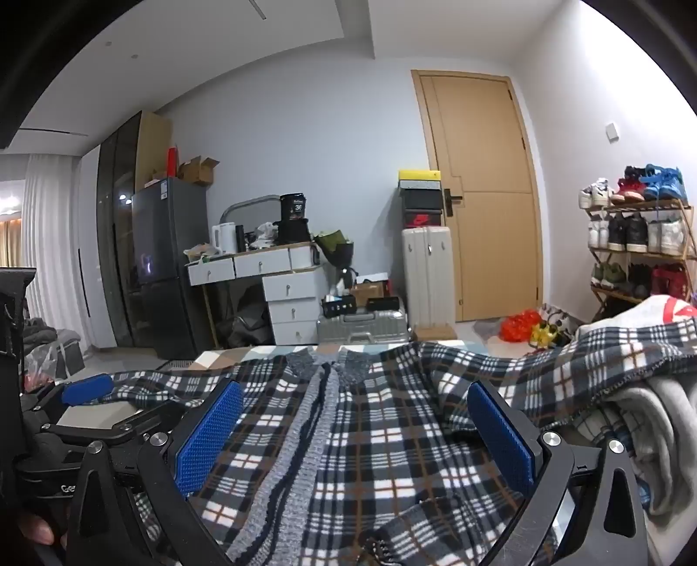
Input: Is point x=441, y=383 nearer to the camera than point x=518, y=181, or the other way round? Reply in plain English.
Output: Pretty sure it's point x=441, y=383.
Input: How far into the scene is point x=288, y=203, counting from the camera? (Unit: cm) Reply in plain English.
Output: Close to 139 centimetres.
Input: How long would a straight line from point x=562, y=167 to point x=155, y=403 be? (Unit: cm) Reply in plain English.
Output: I get 224 centimetres.
Input: Find the distance between point x=164, y=315 and the camera. (Unit: cm) Reply in plain English.
Output: Around 151 centimetres.
